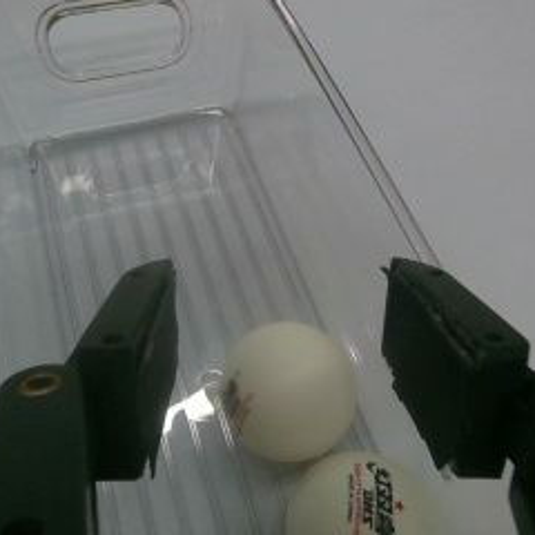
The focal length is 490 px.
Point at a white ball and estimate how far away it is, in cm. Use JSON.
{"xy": [288, 384], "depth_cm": 12.8}
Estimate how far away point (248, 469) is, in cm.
15.8
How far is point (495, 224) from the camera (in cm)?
20.8
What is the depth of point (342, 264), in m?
0.194
